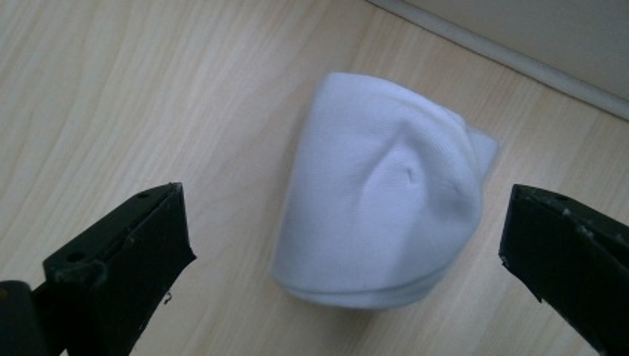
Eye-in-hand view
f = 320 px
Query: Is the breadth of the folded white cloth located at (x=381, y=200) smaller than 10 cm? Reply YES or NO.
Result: YES
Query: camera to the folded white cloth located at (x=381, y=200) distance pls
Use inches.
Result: 4.9 in
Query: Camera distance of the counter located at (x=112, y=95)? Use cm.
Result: 18.2 cm
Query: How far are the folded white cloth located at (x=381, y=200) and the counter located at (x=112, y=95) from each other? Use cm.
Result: 16.2 cm
